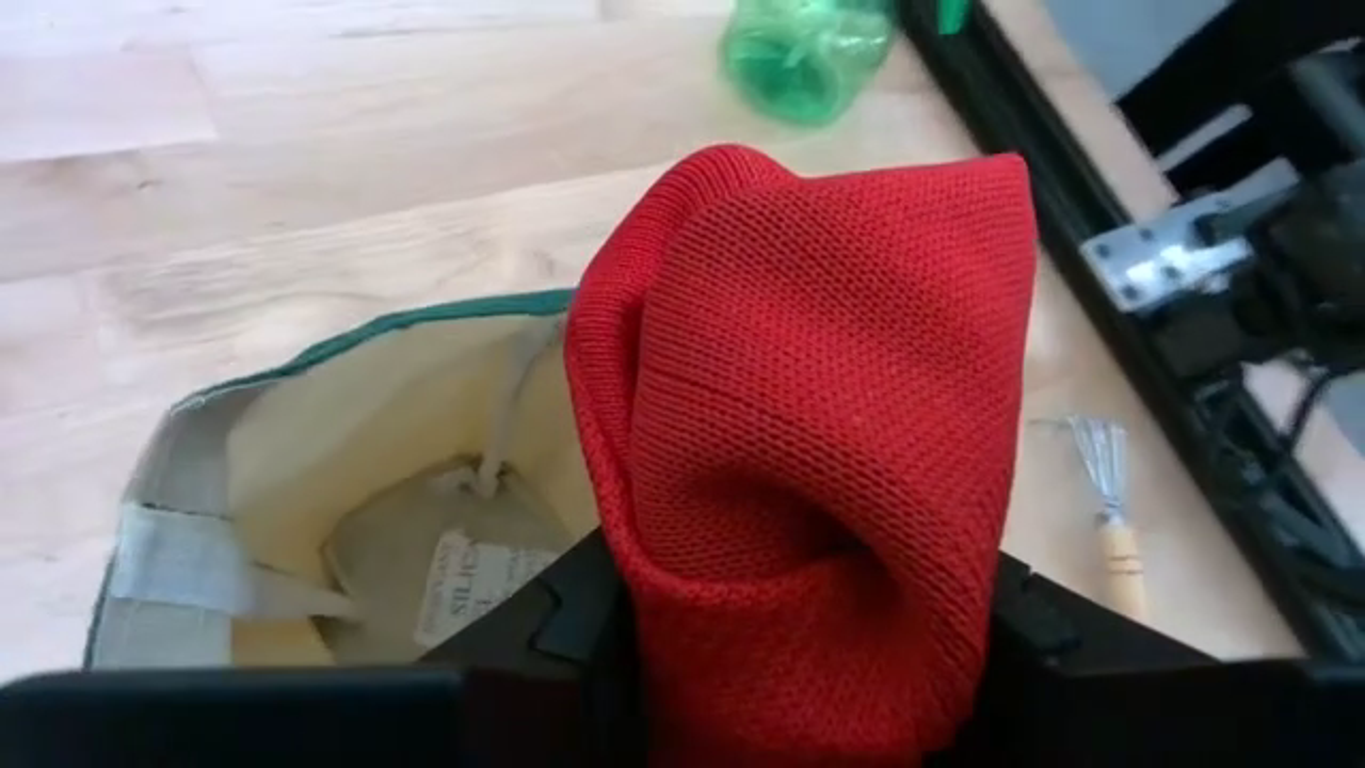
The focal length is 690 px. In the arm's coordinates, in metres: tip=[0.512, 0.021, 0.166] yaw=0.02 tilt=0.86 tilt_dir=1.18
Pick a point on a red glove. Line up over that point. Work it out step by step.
Red glove: pixel (811, 406)
Where the gripper would land: (751, 510)
Offset right in the image ≈ -0.018 m, ignoring height (the point only appears right of the landing spot because of the viewpoint)
Offset up in the image ≈ -0.002 m
Image right, in the arm's axes = (cos(yaw), sin(yaw)) = (cos(0.02), sin(0.02)) = (1.000, 0.020)
Image up, in the arm's axes = (-sin(yaw), cos(yaw)) = (-0.020, 1.000)
Move = offset right * image right + offset up * image up = -0.018 * (1.000, 0.020) + (-0.002) * (-0.020, 1.000) = (-0.018, -0.002) m
Target = tip + move = (0.512, 0.021) + (-0.018, -0.002) = (0.494, 0.019) m
Length of the move = sqrt((-0.018)^2 + (-0.002)^2) = 0.018 m
Already lined up (within 0.02 m)? 0.018 < 0.02, so yes
